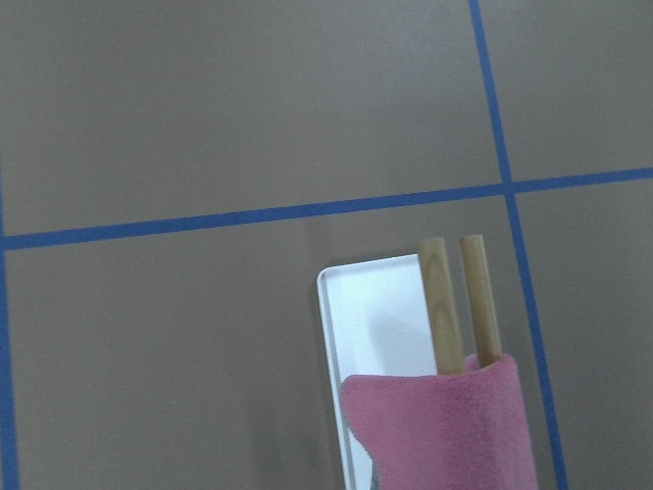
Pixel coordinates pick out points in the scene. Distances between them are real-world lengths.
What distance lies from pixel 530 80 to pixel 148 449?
17.56 inches

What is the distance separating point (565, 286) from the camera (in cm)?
42.1

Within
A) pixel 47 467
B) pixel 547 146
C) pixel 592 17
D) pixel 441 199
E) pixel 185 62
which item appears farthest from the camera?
pixel 592 17

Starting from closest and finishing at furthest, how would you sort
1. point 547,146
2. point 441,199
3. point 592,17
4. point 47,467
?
point 47,467 → point 441,199 → point 547,146 → point 592,17

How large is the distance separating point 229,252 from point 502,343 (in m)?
0.239

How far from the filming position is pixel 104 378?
32.9cm

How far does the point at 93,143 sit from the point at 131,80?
5.7 centimetres

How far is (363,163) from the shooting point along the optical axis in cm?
39.4

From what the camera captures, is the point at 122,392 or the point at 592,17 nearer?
the point at 122,392

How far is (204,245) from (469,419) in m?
0.219

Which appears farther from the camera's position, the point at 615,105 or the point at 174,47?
the point at 615,105

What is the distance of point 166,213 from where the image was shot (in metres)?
0.353

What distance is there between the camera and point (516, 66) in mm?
441

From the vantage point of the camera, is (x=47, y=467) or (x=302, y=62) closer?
(x=47, y=467)

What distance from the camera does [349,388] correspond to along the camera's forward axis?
293 mm

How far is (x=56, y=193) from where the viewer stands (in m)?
0.338

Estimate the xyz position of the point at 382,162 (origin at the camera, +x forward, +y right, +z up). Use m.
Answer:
(0.398, 0.046, 0.071)

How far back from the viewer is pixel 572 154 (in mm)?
442

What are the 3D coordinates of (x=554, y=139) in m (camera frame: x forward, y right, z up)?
(0.439, 0.211, 0.100)

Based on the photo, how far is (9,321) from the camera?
12.63 inches

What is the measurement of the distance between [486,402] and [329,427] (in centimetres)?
15.2

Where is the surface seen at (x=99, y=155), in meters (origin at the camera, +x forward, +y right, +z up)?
(0.348, -0.167, 0.068)

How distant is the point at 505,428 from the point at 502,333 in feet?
0.541
